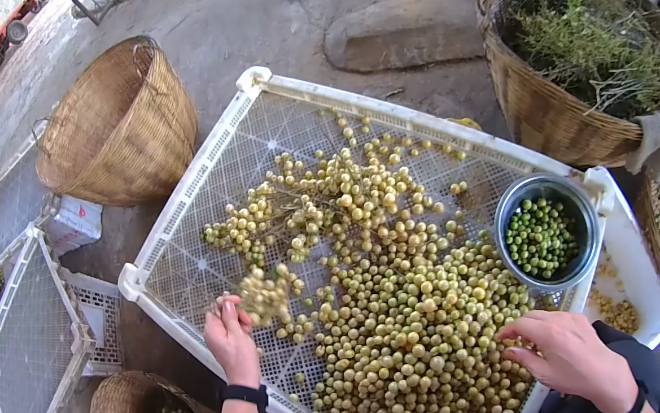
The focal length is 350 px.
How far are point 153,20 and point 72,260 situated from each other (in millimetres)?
1579

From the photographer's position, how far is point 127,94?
1214 mm

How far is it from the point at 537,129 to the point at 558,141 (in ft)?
0.177

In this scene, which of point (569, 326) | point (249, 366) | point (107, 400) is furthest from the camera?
point (107, 400)

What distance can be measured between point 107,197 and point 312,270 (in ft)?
2.421

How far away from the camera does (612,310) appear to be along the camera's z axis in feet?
2.036

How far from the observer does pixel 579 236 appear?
472 millimetres

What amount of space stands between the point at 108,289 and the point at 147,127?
0.642m

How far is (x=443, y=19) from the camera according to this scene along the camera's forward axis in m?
1.061

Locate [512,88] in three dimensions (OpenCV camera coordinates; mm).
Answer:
(380, -240, 618)

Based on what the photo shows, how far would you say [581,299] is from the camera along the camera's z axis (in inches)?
16.78

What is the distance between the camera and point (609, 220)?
0.675 m

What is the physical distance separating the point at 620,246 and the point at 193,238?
1.065 m

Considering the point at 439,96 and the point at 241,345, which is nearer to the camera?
the point at 241,345

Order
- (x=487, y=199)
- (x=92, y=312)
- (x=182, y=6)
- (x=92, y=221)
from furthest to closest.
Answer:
(x=182, y=6), (x=92, y=221), (x=92, y=312), (x=487, y=199)

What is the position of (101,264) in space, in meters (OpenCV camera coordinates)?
(-0.932, 0.241, 1.185)

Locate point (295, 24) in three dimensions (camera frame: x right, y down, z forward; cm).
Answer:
(-13.7, -77.3, 132.9)

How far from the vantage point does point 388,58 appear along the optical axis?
108.8 centimetres

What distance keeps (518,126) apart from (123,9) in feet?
9.512

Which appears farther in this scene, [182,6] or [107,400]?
[182,6]

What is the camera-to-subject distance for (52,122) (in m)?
1.005

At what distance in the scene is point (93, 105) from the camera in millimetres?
1139
